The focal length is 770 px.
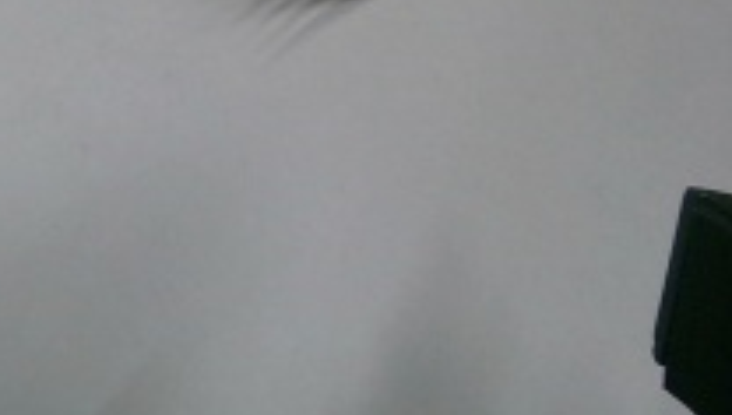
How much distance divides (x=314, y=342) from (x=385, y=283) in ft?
0.070

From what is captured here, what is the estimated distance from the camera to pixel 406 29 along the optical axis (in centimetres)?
21.5

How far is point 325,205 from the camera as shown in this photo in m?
0.170

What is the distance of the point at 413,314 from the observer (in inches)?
6.26

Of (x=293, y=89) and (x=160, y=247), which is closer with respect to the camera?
(x=160, y=247)

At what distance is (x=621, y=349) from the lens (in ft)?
0.553

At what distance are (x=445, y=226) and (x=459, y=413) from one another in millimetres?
43

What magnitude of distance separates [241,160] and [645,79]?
0.121 metres

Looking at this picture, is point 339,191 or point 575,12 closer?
point 339,191

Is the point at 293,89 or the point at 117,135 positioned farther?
the point at 293,89

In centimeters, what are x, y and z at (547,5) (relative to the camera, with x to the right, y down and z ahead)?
(5.2, -6.1, 23.8)

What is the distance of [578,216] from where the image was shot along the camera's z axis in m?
0.188

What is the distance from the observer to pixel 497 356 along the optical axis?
0.521ft

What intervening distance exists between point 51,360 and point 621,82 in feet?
0.548

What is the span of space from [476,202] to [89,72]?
0.314 feet

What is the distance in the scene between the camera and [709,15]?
256 millimetres

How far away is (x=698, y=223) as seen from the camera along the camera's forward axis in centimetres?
8.5

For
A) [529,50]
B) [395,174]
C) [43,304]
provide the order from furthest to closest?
1. [529,50]
2. [395,174]
3. [43,304]

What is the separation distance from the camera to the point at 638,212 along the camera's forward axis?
19.4 cm

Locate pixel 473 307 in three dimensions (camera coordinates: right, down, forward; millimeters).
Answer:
(21, 20, 164)

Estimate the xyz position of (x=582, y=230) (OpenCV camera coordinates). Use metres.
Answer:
(0.048, 0.005, 0.186)

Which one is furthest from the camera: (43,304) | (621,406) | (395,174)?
(395,174)

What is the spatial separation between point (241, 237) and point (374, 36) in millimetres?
78
